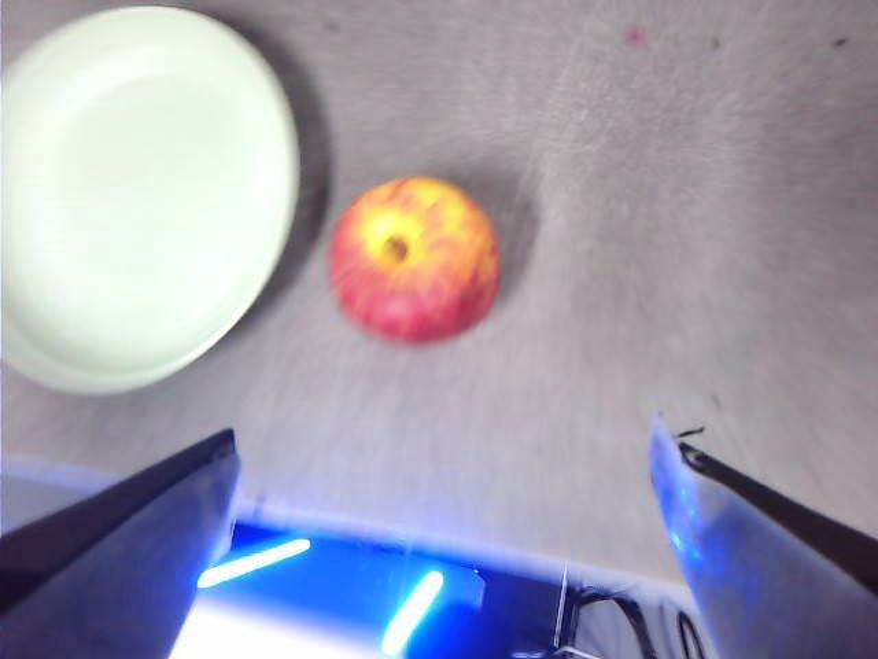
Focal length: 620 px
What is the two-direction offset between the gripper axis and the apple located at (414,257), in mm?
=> Left: 14 millimeters, then up: 8 millimeters
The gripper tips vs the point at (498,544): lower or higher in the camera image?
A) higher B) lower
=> A)
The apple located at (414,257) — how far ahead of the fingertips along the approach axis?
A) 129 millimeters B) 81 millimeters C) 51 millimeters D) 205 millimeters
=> A)
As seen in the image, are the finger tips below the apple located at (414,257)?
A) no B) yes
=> B)
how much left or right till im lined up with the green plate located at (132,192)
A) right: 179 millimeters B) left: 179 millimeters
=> B)
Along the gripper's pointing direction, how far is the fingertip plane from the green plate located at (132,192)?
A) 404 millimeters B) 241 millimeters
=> B)
